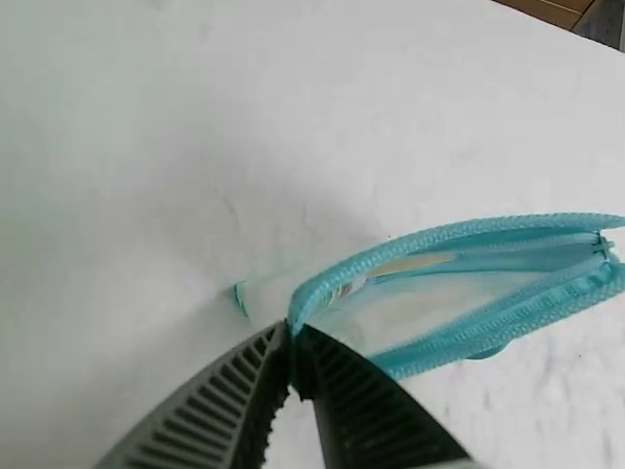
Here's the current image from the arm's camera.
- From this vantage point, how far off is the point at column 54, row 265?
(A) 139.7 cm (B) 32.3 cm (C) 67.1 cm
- B
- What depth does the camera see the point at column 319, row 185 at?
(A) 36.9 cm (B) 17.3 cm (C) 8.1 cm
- A
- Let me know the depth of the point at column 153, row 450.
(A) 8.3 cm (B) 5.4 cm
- A
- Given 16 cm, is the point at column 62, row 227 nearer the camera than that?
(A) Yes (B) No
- B
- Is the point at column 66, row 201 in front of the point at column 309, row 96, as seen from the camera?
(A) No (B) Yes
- B
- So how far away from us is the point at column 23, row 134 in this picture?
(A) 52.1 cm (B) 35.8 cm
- B
